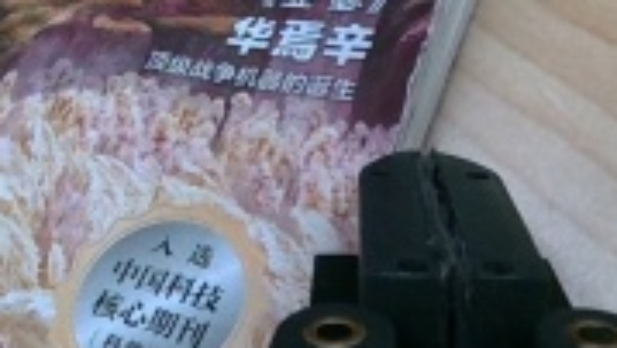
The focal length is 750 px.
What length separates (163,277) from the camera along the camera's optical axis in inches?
4.59

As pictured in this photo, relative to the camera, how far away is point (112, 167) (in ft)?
0.417

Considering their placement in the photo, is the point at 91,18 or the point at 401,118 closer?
the point at 401,118

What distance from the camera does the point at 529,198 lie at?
0.115 metres

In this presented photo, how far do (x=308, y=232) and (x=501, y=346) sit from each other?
0.034m

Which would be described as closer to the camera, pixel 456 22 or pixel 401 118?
pixel 401 118

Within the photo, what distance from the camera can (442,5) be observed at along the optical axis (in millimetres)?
132

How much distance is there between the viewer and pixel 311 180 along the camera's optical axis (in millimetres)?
103

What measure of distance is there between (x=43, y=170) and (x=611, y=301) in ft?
0.306

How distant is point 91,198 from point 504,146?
6.8 centimetres

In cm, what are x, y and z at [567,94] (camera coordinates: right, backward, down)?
(4.4, -12.4, -1.3)

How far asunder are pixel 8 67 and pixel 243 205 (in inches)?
2.28

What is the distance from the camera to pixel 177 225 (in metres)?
0.120

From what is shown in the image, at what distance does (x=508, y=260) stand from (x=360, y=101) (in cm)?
4.2

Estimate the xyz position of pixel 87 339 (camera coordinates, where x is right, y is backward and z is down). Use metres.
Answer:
(-0.033, -0.114, 0.025)

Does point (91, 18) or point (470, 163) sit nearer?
point (470, 163)

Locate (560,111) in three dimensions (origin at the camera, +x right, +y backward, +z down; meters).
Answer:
(0.042, -0.122, -0.010)

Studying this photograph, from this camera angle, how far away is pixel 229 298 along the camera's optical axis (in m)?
0.113

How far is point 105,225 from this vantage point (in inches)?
4.83

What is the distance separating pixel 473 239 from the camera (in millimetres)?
80

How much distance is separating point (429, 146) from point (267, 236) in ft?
0.108
